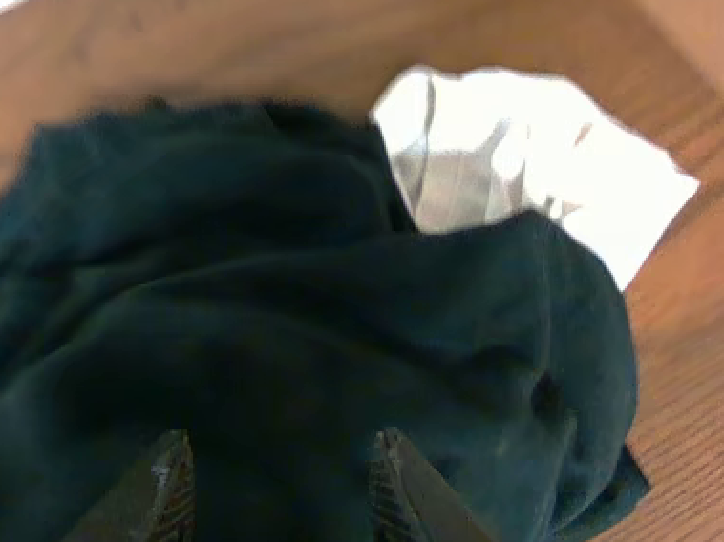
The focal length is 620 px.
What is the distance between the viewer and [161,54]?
32.4cm

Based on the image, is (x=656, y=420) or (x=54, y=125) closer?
(x=656, y=420)

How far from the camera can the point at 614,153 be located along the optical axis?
1.013ft

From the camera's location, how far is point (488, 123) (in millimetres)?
310

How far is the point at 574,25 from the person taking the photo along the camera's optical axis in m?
0.336

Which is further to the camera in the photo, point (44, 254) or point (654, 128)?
point (654, 128)

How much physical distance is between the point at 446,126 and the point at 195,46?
0.142 m

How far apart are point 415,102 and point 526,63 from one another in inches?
2.51

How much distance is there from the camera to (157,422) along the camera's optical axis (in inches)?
8.59

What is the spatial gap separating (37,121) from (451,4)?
232mm

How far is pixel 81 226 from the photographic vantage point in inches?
10.73

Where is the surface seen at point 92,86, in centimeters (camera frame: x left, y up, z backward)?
(14.6, 10.0, -31.8)

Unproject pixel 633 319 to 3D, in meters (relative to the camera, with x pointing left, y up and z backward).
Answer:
(-0.120, -0.021, -0.294)

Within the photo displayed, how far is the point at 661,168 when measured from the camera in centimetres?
30.9

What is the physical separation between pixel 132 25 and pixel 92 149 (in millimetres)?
87

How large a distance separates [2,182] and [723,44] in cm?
36.4

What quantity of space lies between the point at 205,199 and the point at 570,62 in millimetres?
200

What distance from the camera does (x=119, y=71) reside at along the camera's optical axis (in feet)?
1.052

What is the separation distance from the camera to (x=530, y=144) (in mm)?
308

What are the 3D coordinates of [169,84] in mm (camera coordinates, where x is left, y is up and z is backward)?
(103, 100, -319)

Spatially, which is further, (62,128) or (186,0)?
(186,0)

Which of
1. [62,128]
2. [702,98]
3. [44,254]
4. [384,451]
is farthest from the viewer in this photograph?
[702,98]

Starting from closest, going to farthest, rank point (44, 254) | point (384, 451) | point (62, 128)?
point (384, 451) < point (44, 254) < point (62, 128)
